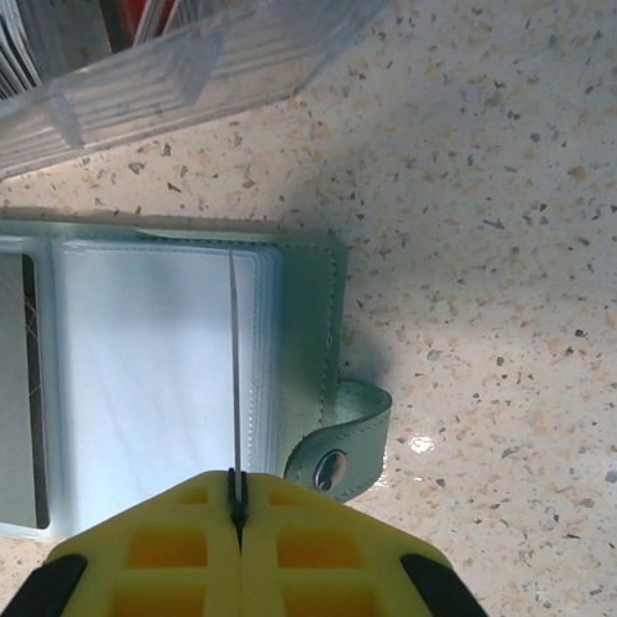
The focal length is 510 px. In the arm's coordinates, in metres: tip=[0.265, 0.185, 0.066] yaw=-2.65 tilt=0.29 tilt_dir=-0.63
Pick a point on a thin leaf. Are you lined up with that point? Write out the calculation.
Thin leaf: at (235, 378)
Spot straight below the gripper: (265, 395)
Gap right in the image ~ -0.008 m
Gap up in the image ~ 0.006 m
Image right, in the arm's axes = (cos(yaw), sin(yaw)) = (cos(-2.65), sin(-2.65)) = (-0.882, -0.472)
Image up, in the arm's axes = (-sin(yaw), cos(yaw)) = (0.472, -0.882)
Move = gap right * image right + gap up * image up = -0.008 * (-0.882, -0.472) + 0.006 * (0.472, -0.882) = (0.010, -0.002) m
Goal = tip + move = (0.265, 0.185) + (0.010, -0.002) = (0.275, 0.183) m
Length of the move = sqrt(0.010**2 + (-0.002)**2) = 0.010 m
Lined up (within 0.02 m)? 0.010 < 0.02, so yes
